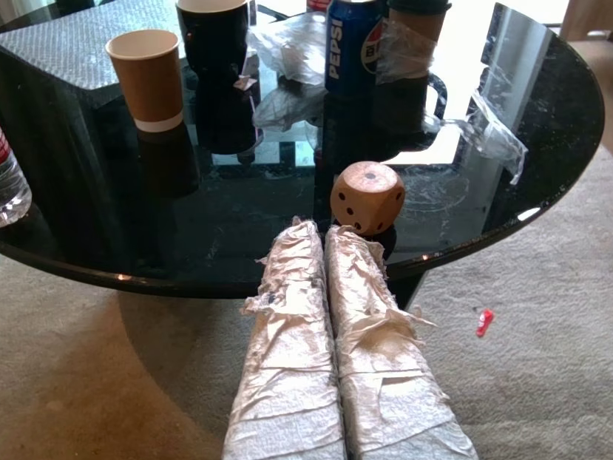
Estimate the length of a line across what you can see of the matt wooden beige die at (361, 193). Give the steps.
True size ≈ 6.3 cm
Edges: (336, 181), (398, 212)
Size in the image = √((398 - 336)² + (212 - 181)²) = 69 px
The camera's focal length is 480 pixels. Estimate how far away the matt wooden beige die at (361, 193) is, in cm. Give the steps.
Depth = focal length × true size / size in the image = 480 × 6.3 / 69 = 43.8 cm
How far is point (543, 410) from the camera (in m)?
0.790
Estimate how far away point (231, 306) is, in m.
0.962
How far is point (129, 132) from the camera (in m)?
0.579
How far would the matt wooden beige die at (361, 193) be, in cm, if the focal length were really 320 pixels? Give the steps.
Depth = focal length × true size / size in the image = 320 × 6.3 / 69 = 29.2 cm
